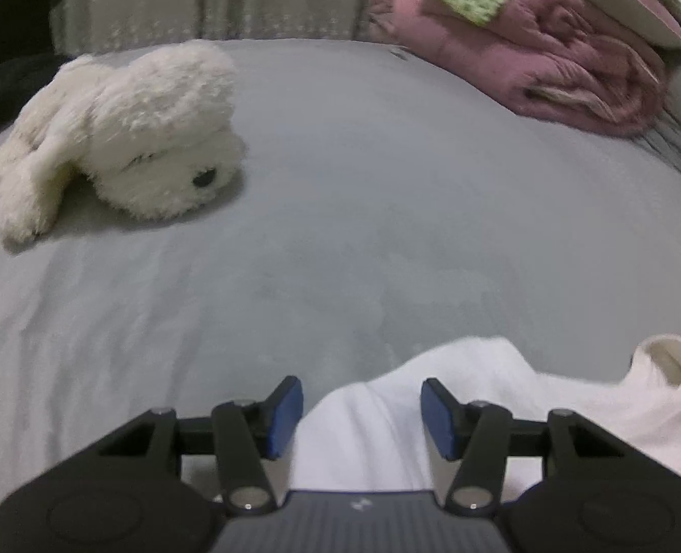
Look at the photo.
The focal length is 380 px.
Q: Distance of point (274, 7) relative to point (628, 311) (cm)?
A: 201.3 centimeters.
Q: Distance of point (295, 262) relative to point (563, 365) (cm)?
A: 16.2 centimeters.
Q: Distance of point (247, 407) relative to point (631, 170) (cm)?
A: 68.2 centimeters.
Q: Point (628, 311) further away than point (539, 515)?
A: Yes.
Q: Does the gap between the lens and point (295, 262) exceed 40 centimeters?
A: No.
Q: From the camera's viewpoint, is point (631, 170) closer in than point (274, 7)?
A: Yes.
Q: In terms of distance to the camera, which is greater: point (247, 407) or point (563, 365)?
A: Point (563, 365).
